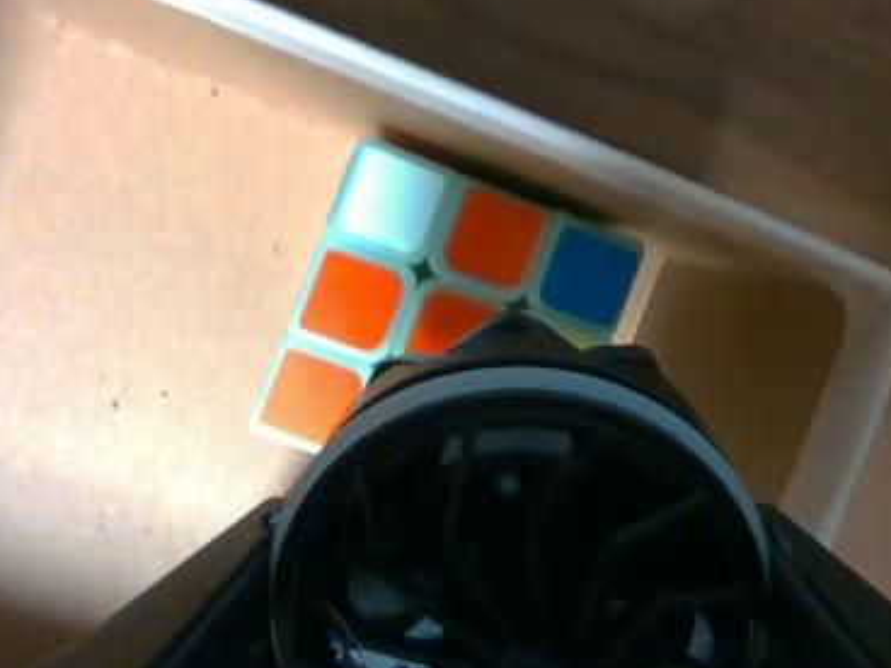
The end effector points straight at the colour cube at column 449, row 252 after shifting 0.5 inches to the left and 0.6 inches up.
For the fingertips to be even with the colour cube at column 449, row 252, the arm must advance 2.4 inches.
